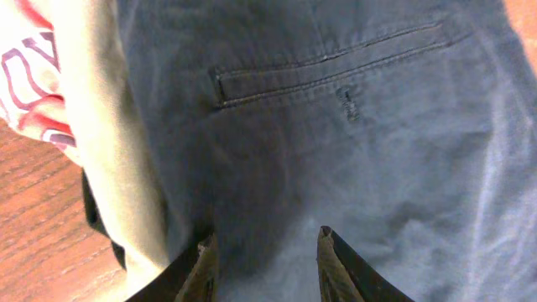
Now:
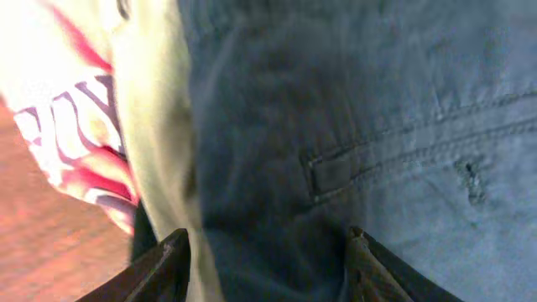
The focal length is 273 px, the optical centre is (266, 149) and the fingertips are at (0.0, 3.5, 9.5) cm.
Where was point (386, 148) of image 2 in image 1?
[286, 77]
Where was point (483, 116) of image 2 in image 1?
[356, 55]
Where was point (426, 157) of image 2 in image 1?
[316, 87]
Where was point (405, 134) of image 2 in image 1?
[300, 69]
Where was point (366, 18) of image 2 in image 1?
out of view
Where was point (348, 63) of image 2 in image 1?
[250, 9]
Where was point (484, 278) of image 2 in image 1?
[360, 177]
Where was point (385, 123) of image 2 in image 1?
[283, 59]
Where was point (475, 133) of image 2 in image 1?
[350, 69]
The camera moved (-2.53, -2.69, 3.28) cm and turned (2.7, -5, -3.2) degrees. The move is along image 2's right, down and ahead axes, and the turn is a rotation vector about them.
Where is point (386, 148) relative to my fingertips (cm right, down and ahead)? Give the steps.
Match in image 1: (286, 77)
Lens distortion: small
Corrected for the turn = (286, 77) rotated by (-2.7, 5, 3.2) degrees = (313, 92)
Parallax in x = 313 − 386 = -73 px
Pixels from centre = 313 − 266 = 47 px
Depth = (focal length × move right − pixels from centre × move ahead) ÷ parallax = (273 × (-2.53) − 47 × 3.28) ÷ (-73) = (-690.69 − 154.16) ÷ (-73) = -844.85 ÷ (-73) = 11.6 cm
Right of the camera = (x − centre x) × depth ÷ focal length = (386 − 266) × 11.6 ÷ 273 = 5.1 cm
Down from the camera = (y − centre y) × depth ÷ focal length = (148 − 149) × 11.6 ÷ 273 = 0.0 cm
Offset = (right, down, depth) − fingertips = (5.1, 0.0, 11.6) − (0.0, 3.5, 9.5) = (5.1, -3.5, 2.1) cm
Between the fingers? no
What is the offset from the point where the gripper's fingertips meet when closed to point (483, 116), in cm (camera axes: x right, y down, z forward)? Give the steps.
Match in image 1: (356, 55)
Lens distortion: small
Corrected for the turn = (356, 55) rotated by (-2.7, 5, 3.2) degrees = (387, 72)
Parallax in x = 387 − 483 = -96 px
Pixels from centre = 387 − 266 = 121 px
Depth = (focal length × move right − pixels from centre × move ahead) ÷ parallax = (273 × (-2.53) − 121 × 3.28) ÷ (-96) = (-690.69 − 396.88) ÷ (-96) = -1087.57 ÷ (-96) = 11.3 cm
Right of the camera = (x − centre x) × depth ÷ focal length = (483 − 266) × 11.3 ÷ 273 = 9.0 cm
Down from the camera = (y − centre y) × depth ÷ focal length = (116 − 149) × 11.3 ÷ 273 = -1.4 cm
Offset = (right, down, depth) − fingertips = (9.0, -1.4, 11.3) − (0.0, 3.5, 9.5) = (9.0, -4.9, 1.8) cm
Between the fingers? no
